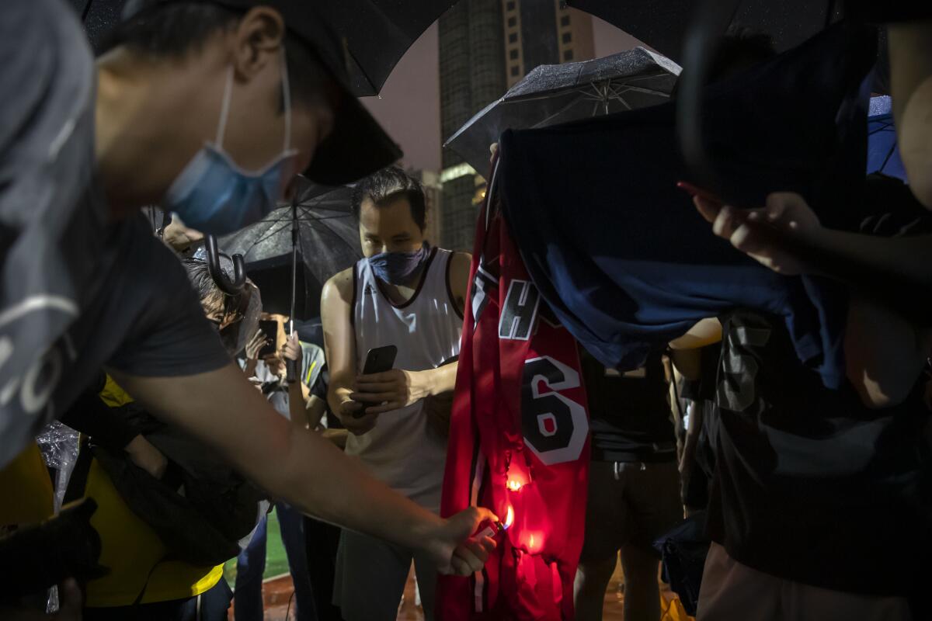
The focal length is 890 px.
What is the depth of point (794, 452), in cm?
125.9
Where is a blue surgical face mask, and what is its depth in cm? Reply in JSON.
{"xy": [229, 182], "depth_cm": 98.3}
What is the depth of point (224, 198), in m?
0.991
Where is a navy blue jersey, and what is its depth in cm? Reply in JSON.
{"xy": [657, 231], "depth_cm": 138.6}
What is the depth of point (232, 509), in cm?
167.3
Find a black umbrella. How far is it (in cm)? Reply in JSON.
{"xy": [568, 98], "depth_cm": 292.8}
